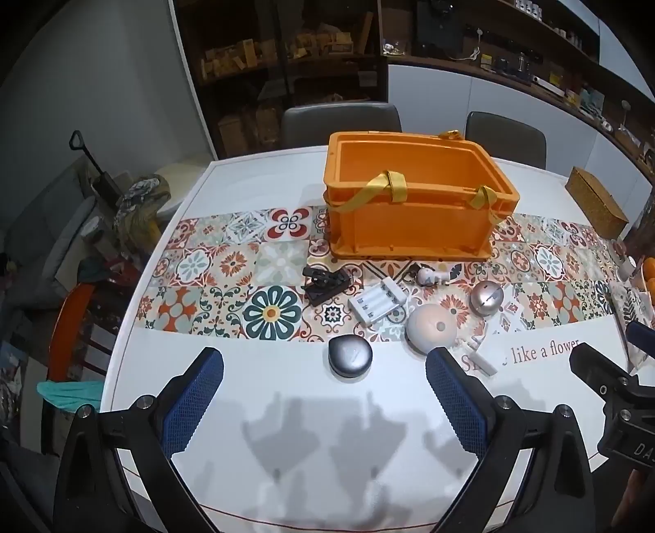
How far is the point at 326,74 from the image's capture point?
3.631 ft

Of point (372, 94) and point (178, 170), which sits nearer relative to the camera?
point (372, 94)

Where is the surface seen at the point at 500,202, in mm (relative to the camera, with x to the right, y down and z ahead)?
(247, -108, 280)

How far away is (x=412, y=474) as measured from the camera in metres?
0.222

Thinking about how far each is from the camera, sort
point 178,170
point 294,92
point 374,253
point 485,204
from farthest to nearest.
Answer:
point 178,170
point 294,92
point 374,253
point 485,204

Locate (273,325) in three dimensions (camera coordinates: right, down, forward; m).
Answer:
(-0.074, 0.068, 0.358)

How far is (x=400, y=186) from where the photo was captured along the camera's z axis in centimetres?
28.8

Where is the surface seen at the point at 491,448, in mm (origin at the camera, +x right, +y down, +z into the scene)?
(48, 48, 48)

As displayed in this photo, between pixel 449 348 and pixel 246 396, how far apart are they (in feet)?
0.934

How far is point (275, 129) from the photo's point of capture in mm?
1109

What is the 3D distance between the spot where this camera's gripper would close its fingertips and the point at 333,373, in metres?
0.201

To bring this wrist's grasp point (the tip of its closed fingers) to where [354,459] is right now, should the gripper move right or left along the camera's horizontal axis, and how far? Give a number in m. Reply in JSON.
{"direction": "right", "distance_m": 0.036}

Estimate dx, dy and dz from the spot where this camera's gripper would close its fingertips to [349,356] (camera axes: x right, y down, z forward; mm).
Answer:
(31, 59, 165)

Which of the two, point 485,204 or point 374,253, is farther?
point 374,253

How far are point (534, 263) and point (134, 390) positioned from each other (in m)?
0.771

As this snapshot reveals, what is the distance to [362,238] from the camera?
0.392 metres

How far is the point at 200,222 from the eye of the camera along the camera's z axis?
1.728 feet

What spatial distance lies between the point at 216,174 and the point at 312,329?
57.5cm

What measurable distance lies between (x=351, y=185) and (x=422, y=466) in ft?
1.190

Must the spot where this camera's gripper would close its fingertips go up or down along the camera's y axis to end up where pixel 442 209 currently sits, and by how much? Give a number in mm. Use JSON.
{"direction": "up", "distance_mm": 130}

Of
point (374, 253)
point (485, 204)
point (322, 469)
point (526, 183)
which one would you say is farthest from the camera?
point (526, 183)

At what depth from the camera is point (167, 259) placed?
0.468 metres

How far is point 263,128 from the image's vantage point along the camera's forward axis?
3.628 ft

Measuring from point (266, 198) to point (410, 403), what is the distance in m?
0.495

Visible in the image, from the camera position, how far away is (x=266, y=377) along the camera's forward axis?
0.315 m

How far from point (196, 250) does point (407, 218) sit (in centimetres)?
40.5

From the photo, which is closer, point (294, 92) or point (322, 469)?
point (322, 469)
